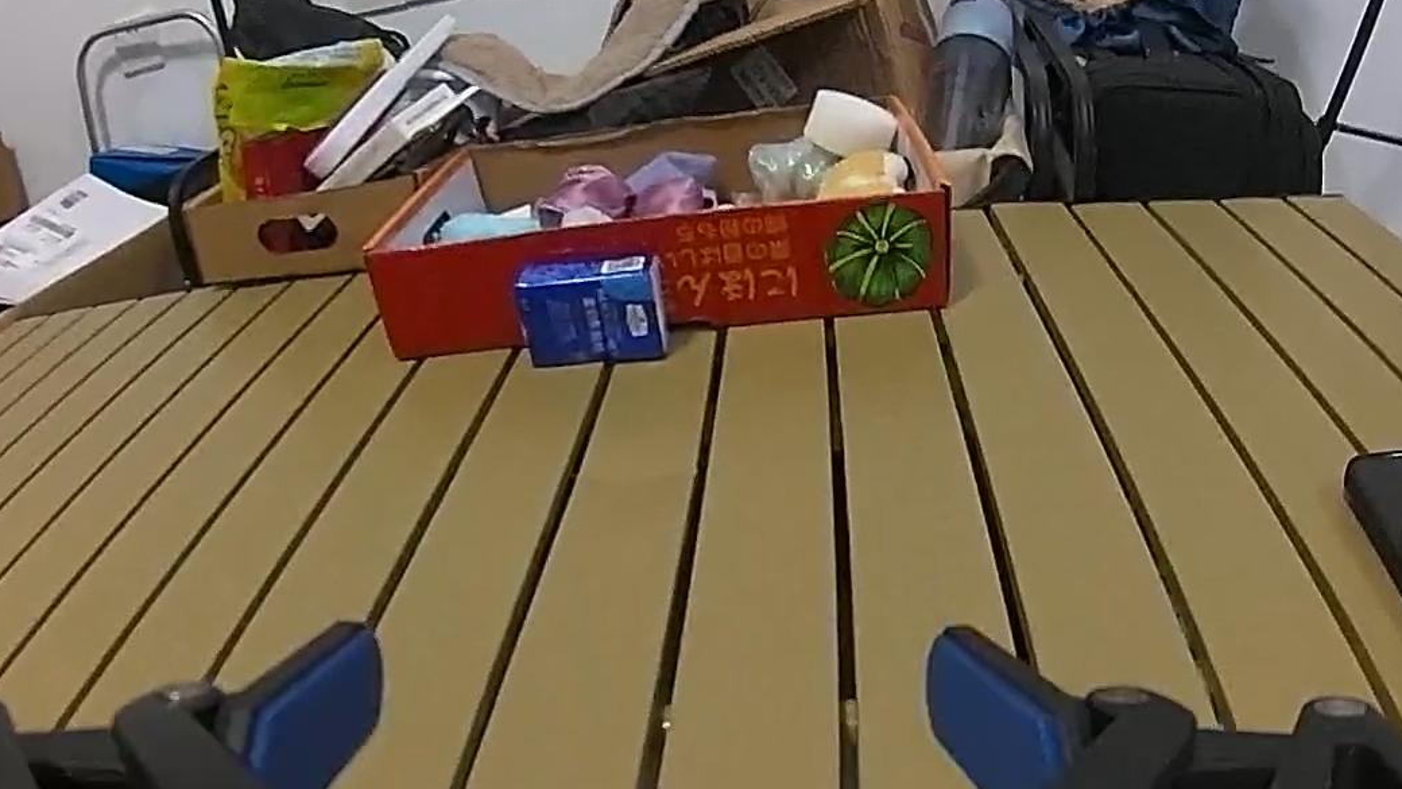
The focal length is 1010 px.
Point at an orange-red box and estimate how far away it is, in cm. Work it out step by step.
Pixel: (844, 254)
Opposite edges: (364, 255), (949, 199)
Size in the image = √((949 − 364)² + (255 − 199)²) = 588 px
Actual size ≈ 31.9 cm
Distance = focal length × actual size ÷ size in the image = 1010 × 31.9 ÷ 588 = 54.8 cm
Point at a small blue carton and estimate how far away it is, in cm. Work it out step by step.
Pixel: (583, 309)
Opposite edges: (519, 316), (663, 306)
Size in the image = √((663 − 519)² + (316 − 306)²) = 144 px
Actual size ≈ 7.5 cm
Distance = focal length × actual size ÷ size in the image = 1010 × 7.5 ÷ 144 = 52.6 cm
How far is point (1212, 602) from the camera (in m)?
0.302
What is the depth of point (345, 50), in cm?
80.1
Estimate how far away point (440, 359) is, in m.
0.567
